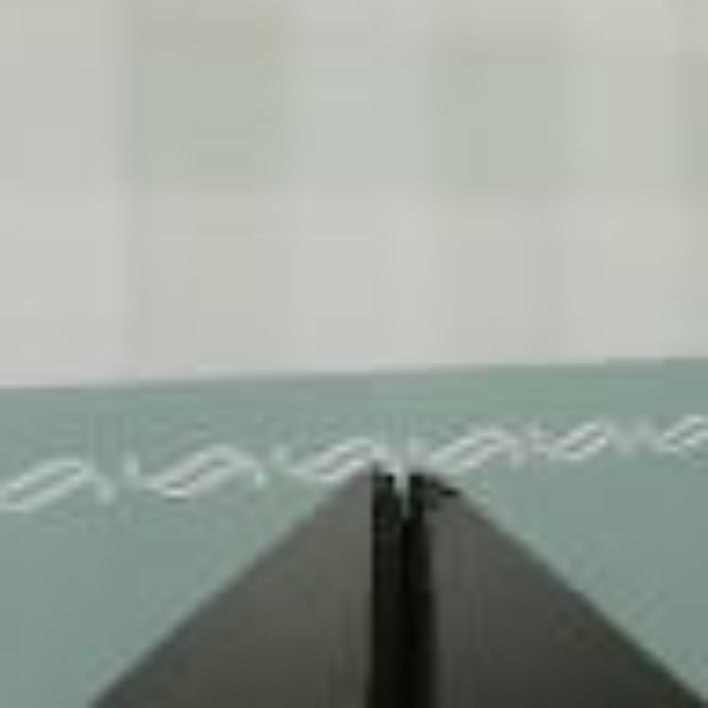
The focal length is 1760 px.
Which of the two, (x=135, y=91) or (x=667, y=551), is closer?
(x=135, y=91)

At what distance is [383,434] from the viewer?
1.247ft

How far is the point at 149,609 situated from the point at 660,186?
0.168 meters

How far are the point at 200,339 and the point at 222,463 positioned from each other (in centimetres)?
2.6

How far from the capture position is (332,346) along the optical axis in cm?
37.5

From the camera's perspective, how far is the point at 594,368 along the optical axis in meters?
0.414

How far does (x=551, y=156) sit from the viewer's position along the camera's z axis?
16.17 inches

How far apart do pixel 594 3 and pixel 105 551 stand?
0.180 metres

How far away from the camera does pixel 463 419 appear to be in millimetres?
392

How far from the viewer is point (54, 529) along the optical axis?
13.30 inches

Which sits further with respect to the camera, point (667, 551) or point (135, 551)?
point (667, 551)

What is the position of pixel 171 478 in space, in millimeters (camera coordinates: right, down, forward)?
(-36, 25, 352)

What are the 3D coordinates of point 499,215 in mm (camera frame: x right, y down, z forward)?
(34, -32, 402)

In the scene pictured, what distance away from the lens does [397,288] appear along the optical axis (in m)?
0.385

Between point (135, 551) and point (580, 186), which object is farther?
point (580, 186)

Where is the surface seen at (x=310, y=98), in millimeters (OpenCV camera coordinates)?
(-9, -55, 375)

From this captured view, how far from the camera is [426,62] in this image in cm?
39.2

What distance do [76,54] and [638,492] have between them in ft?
0.556

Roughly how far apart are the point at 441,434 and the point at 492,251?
0.044 meters

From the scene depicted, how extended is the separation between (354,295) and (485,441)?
0.047 meters

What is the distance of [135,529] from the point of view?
34.7 centimetres
